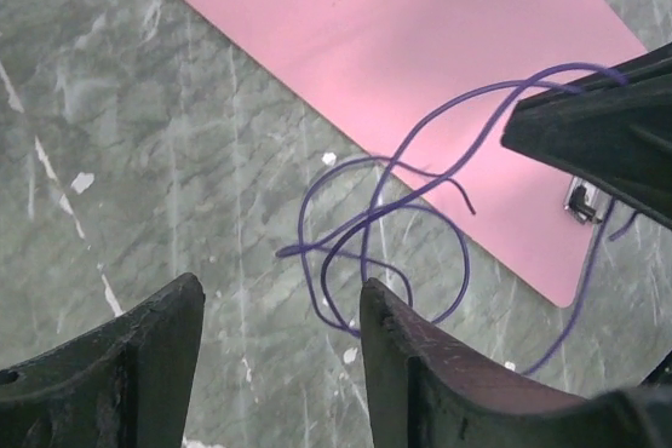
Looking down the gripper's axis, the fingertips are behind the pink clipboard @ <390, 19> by 18 centimetres.
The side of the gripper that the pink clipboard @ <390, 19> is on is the right.
